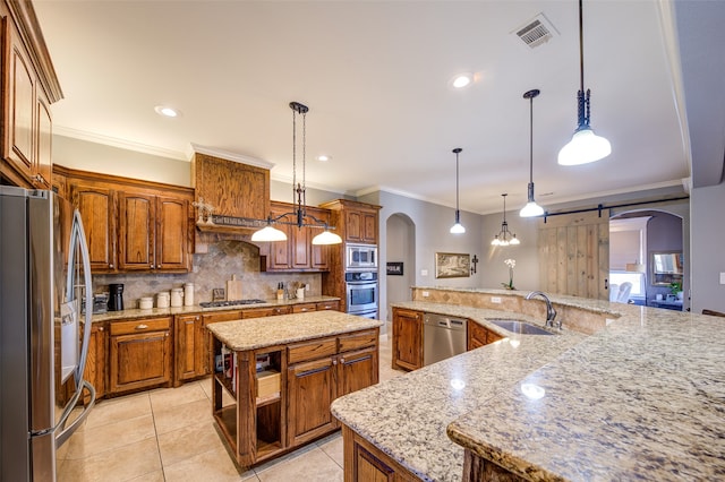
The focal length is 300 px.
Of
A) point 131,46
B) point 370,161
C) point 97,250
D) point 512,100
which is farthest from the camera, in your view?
point 370,161

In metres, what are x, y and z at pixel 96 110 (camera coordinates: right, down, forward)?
(-2.43, -1.20, 2.75)

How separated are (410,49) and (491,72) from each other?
66 cm

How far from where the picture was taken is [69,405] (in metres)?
1.42

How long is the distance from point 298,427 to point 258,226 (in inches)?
99.2

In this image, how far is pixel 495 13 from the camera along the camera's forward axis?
1.64 m

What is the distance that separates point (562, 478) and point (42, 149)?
106 inches

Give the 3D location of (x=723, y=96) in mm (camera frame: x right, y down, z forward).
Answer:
(2118, -848, 1762)

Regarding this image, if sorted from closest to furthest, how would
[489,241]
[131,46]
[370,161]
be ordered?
[131,46] < [370,161] < [489,241]

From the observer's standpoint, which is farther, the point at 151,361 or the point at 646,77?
the point at 151,361

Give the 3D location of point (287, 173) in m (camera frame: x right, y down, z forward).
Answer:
(-1.18, -1.06, 4.71)

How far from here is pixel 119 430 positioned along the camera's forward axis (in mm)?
2506

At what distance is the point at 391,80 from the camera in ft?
7.42

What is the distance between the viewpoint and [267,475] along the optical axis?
1.99 m

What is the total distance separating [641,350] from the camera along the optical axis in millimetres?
1135

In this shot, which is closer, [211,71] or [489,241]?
[211,71]

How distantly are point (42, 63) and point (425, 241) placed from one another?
18.4 feet

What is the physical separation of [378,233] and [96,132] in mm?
3894

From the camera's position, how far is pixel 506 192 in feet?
19.4

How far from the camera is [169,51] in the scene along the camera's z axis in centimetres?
197

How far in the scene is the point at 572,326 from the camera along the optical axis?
8.75 ft

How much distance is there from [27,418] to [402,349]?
335 centimetres

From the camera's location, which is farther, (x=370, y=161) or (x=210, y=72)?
(x=370, y=161)
